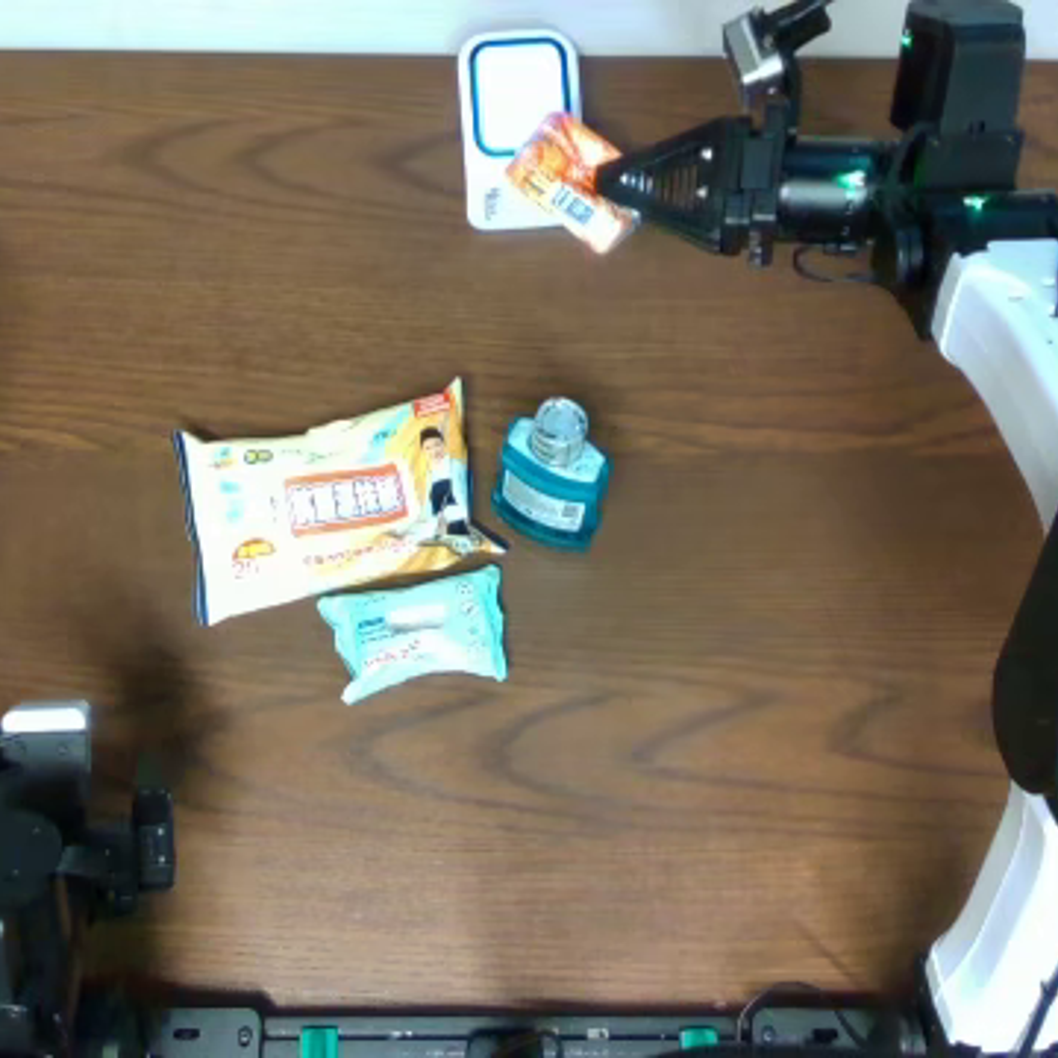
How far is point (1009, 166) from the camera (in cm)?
68.1
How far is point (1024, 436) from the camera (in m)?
0.58
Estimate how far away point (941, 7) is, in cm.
69.0
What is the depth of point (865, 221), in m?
0.72
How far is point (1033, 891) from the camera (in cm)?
59.1
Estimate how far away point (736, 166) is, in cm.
73.4
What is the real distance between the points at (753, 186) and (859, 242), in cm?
8.3
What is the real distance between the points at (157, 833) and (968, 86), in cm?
57.1
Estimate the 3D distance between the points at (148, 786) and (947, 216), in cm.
51.0
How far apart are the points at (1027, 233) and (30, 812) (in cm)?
54.1
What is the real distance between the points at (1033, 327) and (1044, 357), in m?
0.02
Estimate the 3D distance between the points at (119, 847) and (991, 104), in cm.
58.6
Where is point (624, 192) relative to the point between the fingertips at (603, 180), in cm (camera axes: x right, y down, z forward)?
1.1, 0.9, -0.9
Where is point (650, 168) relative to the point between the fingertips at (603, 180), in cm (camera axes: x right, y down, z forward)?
2.5, -0.4, -1.1
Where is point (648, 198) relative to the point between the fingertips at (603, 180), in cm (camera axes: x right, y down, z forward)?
2.3, 1.4, -1.4
